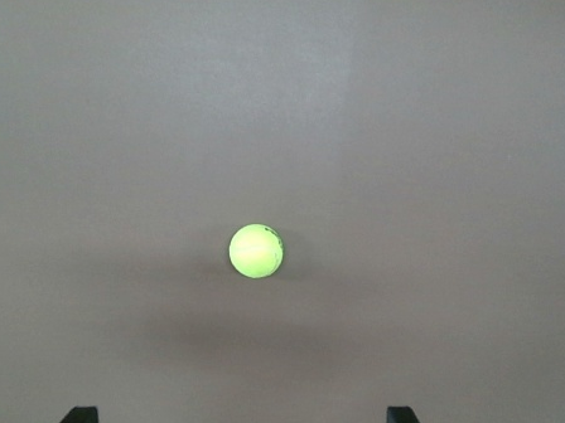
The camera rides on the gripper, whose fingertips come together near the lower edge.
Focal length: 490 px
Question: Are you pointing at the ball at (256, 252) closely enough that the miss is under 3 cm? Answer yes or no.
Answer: yes

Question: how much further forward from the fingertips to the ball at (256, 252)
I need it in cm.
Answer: 42 cm or so.

